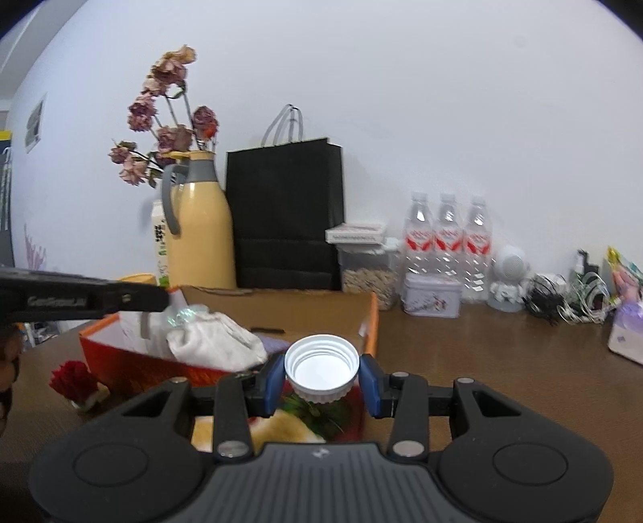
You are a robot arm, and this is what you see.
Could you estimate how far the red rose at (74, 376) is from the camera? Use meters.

0.220 m

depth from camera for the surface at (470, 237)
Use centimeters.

53.7 cm

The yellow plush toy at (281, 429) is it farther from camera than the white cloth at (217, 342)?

nope

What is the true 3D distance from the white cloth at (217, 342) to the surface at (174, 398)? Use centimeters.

23.3 cm

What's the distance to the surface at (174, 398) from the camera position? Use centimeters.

7.6 cm

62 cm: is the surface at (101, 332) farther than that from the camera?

nope

